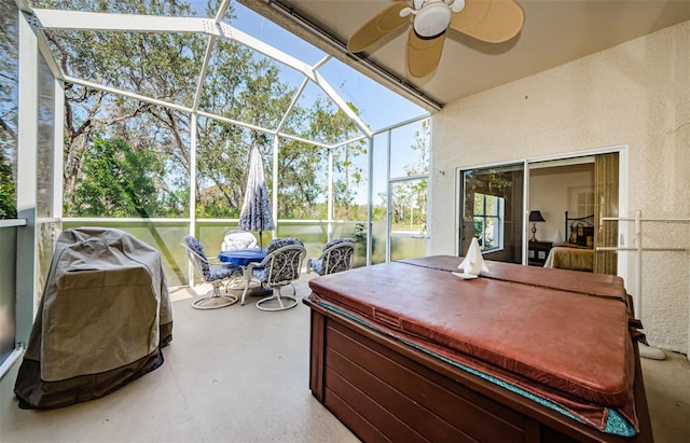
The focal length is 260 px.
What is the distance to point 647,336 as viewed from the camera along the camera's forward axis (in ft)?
8.84

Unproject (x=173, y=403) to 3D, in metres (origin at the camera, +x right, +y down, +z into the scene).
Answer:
(-1.14, 1.21, 1.76)

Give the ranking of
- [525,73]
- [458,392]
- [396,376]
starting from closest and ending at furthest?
[458,392]
[396,376]
[525,73]

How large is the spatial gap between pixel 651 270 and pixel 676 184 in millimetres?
862

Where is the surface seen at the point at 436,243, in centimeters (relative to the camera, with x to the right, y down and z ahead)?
(156, 37, 453)

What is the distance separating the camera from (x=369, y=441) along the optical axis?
1407 millimetres

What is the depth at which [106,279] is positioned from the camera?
1862 millimetres

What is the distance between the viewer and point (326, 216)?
20.9 ft

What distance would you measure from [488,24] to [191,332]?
3.75 meters

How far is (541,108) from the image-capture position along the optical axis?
11.1 feet

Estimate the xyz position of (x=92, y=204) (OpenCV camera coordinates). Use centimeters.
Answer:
(-368, -25, 385)

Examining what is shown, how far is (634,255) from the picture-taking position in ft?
9.21

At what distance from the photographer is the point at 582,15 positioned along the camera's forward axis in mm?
2453

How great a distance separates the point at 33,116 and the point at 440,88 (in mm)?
4654

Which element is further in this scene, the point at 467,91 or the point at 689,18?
the point at 467,91

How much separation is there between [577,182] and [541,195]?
665 millimetres

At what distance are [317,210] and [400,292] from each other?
15.9 feet

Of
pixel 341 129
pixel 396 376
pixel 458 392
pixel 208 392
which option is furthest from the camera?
pixel 341 129

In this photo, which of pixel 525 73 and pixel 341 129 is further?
pixel 341 129

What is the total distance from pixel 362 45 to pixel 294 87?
2987 mm

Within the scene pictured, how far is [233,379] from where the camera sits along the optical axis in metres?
2.02

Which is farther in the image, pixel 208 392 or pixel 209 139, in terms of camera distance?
pixel 209 139

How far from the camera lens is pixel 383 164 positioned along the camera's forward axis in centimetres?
552
